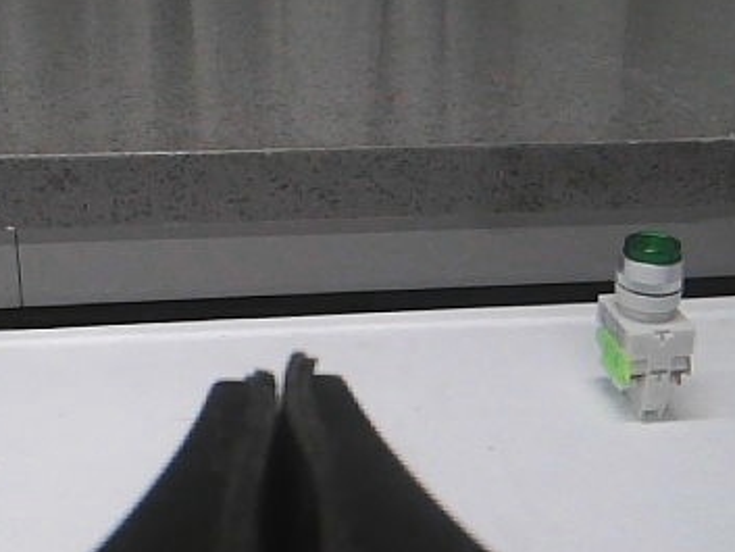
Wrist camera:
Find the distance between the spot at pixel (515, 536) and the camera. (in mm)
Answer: 403 millimeters
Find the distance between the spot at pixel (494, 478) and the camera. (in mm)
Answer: 435 millimeters
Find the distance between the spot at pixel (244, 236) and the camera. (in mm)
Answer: 527 millimeters
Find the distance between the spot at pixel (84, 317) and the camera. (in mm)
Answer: 532 millimeters
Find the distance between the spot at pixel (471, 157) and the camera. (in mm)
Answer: 521 millimeters
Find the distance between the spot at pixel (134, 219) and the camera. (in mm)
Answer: 501 millimeters
